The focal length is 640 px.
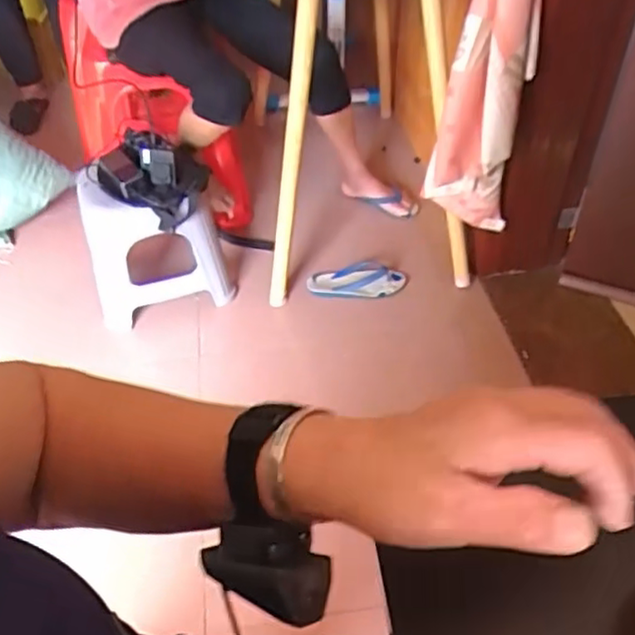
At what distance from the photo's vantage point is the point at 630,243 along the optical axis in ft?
4.955

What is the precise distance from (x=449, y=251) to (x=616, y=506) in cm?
142.2

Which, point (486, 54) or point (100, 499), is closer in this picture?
point (100, 499)

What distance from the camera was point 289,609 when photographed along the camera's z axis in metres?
0.295

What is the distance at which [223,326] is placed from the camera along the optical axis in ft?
5.138

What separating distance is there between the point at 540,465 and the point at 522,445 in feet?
0.049

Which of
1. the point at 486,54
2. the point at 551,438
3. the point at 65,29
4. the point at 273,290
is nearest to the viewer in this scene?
the point at 551,438

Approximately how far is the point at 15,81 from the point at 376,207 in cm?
125.5

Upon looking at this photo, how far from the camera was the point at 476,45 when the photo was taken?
1201 mm

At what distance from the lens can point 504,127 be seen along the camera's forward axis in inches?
50.45

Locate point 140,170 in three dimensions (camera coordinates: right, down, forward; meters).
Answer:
(-0.364, -0.302, 1.327)

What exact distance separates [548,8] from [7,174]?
129.7 cm

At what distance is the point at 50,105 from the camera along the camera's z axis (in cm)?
215.2

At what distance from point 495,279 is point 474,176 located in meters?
0.377

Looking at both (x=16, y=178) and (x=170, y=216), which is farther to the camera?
(x=16, y=178)

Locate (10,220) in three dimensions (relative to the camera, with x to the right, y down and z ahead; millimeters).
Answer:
(-802, -253, 1682)

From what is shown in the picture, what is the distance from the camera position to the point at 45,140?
220.9 centimetres

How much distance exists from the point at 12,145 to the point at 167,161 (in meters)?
0.523

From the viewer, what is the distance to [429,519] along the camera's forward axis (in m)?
0.250

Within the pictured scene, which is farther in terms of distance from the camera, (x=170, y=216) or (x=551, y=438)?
(x=170, y=216)

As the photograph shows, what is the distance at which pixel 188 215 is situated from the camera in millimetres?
1388

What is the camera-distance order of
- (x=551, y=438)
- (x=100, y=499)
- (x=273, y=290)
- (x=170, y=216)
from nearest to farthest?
(x=551, y=438) < (x=100, y=499) < (x=170, y=216) < (x=273, y=290)

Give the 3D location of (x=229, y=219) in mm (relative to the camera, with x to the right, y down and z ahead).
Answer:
(-247, -275, 1815)
